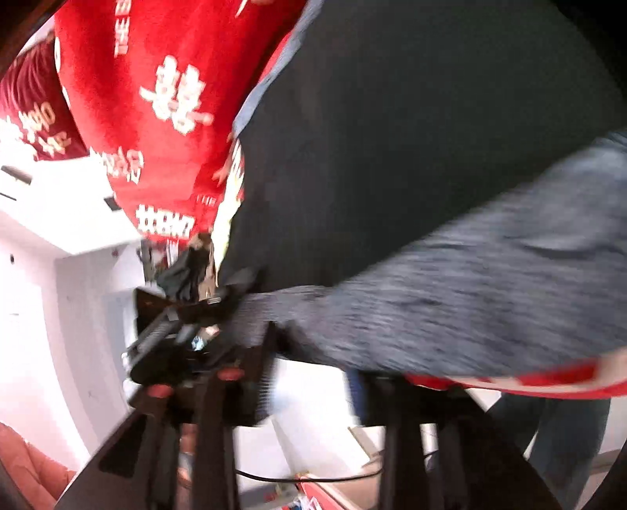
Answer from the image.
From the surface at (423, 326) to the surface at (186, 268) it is 142 centimetres.
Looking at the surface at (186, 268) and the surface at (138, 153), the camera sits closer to the surface at (138, 153).
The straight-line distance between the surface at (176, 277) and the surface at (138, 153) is 91 centimetres.
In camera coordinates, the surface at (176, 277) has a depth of 129 centimetres.
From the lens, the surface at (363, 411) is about 7 centimetres away.
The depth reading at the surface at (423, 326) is 7 centimetres.
